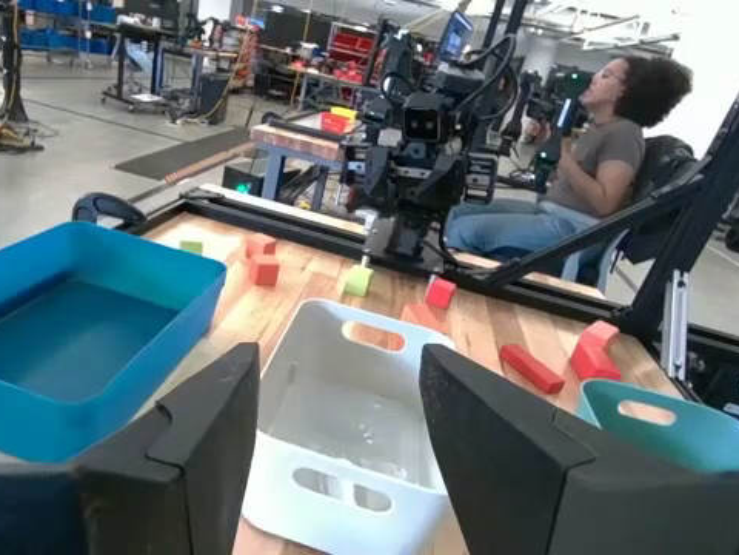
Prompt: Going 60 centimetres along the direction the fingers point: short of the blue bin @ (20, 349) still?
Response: No

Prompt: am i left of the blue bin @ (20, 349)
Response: No

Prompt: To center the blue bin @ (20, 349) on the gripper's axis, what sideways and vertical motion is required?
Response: 25.3 centimetres left / 14.3 centimetres down

